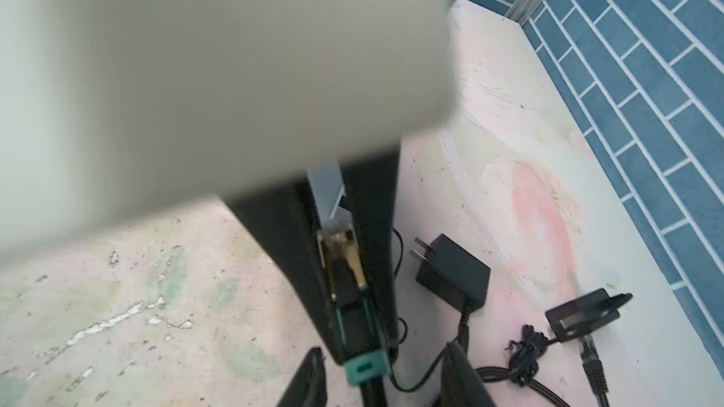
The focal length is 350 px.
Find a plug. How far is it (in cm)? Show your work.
Location: (450, 274)
Edge pixels: (433, 293), (465, 249)
Size in pixels = sqrt((465 - 433)**2 + (293 - 249)**2) = 54 px
Actual size ~ 4.1 cm
Distance from the camera = focal length * actual size / size in pixels = 350 * 4.1 / 54 = 26.6 cm
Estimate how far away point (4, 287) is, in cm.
17.3
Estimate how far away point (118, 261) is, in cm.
19.9
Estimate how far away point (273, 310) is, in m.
0.220
